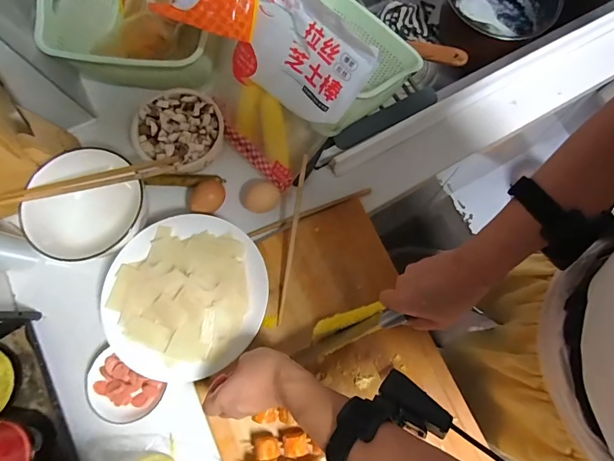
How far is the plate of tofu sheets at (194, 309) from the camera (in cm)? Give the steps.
Edge pixels: (184, 214), (184, 383)
True span ≈ 22.2 cm
Span in pixels = 383 − 214 = 169 px
Focal length ≈ 380 px
Depth = focal length × true span ÷ span in pixels = 380 × 22.2 ÷ 169 = 49.9 cm
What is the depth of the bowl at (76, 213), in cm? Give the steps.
Edge pixels: (19, 207), (143, 206)
True span ≈ 17.0 cm
Span in pixels = √((143 − 19)² + (207 − 206)²) = 124 px
Depth = focal length × true span ÷ span in pixels = 380 × 17.0 ÷ 124 = 52.1 cm
